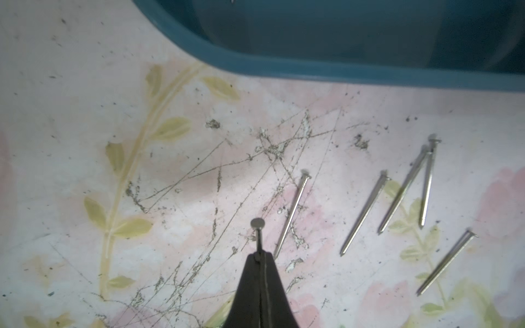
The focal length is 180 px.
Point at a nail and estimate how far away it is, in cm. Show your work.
Pixel: (383, 178)
Endpoints: (346, 251), (387, 172)
Span in the image = sqrt((387 - 346)^2 + (251 - 172)^2) = 89 px
Real span: about 7.3 cm
Distance = focal length * real span / span in the image = 180 * 7.3 / 89 = 14.8 cm
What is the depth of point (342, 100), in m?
0.133
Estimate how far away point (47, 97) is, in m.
0.118
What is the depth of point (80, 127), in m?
0.124
